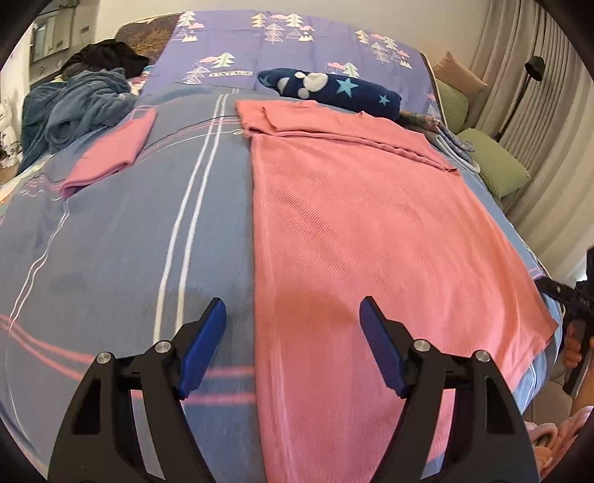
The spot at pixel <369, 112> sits 0.463 meters from the camera.
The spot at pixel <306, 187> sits 0.192 meters from the camera.
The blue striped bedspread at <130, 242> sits 0.142 meters from the camera.
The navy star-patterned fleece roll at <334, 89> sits 0.450 meters from the camera.
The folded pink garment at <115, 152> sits 0.304 meters from the camera.
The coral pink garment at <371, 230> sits 0.173 meters from the camera.
